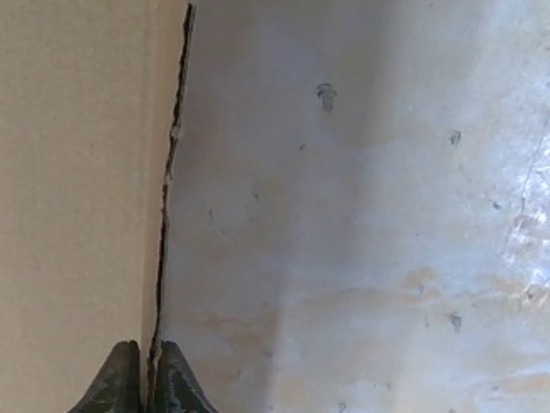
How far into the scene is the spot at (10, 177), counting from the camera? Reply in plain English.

16.3 cm from the camera.

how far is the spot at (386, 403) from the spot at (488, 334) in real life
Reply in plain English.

About 2.9 cm apart.

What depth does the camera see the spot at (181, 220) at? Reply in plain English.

The spot at (181, 220) sits about 16.4 cm away.

